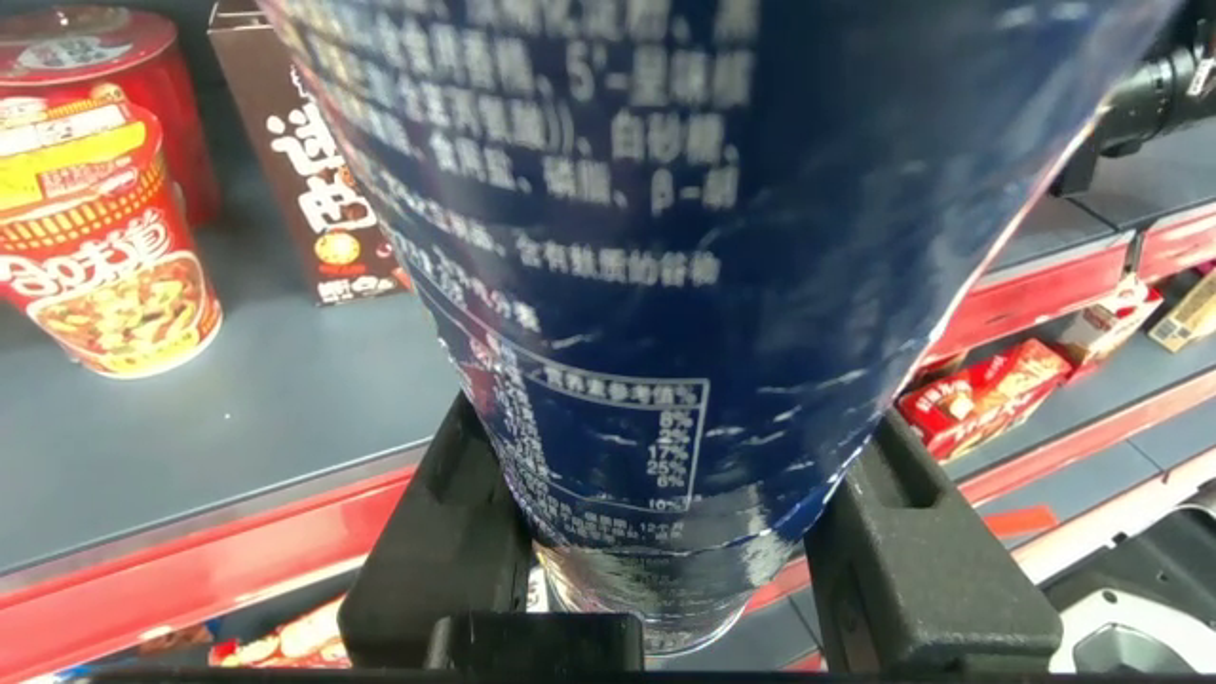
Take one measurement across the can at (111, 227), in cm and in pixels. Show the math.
Actual span: about 12.4 cm
Endpoints: (111, 101), (111, 375)
Apparent span = 375 - 101 = 274 px
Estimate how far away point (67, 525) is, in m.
0.254
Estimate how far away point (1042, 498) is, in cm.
106.3
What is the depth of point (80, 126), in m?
0.265
